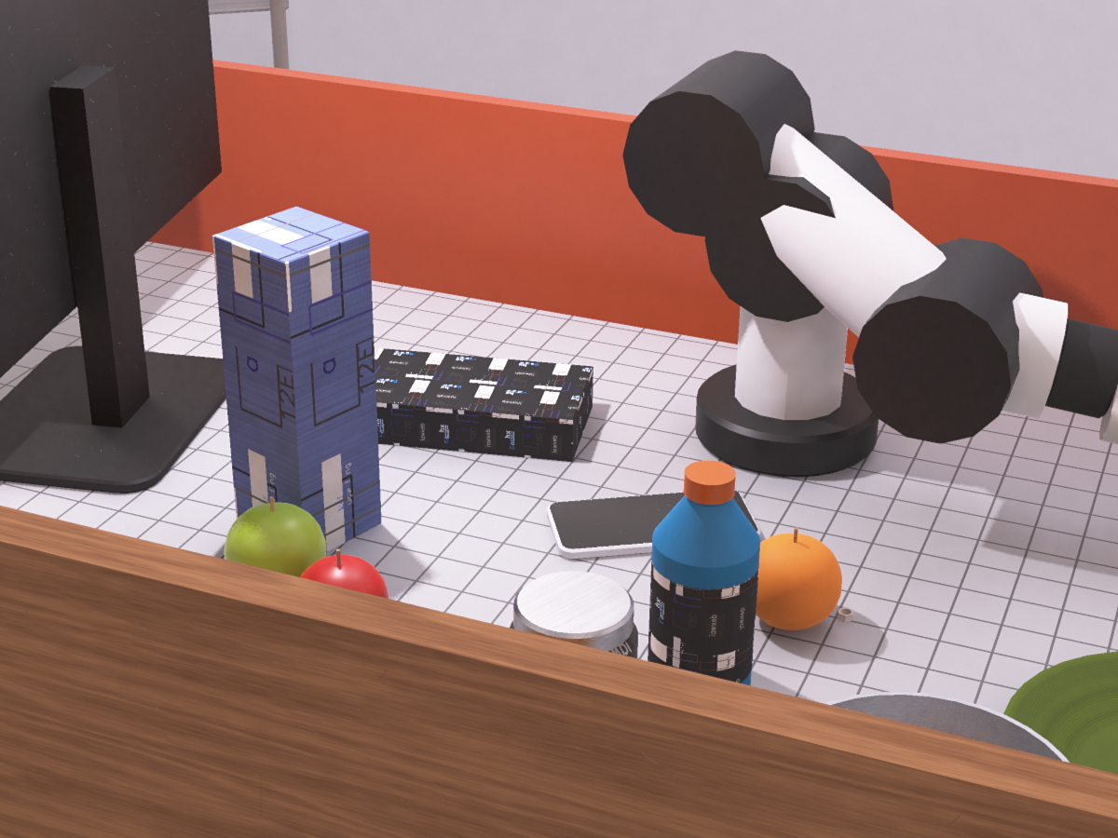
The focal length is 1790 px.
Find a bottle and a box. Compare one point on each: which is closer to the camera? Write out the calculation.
Bottle: at (704, 579), depth ≈ 104.1 cm
Box: at (301, 368), depth ≈ 116.8 cm
Comparison: 104.1 < 116.8
Closer: bottle
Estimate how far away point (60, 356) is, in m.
1.501
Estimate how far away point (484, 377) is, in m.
1.409
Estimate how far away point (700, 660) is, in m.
1.066
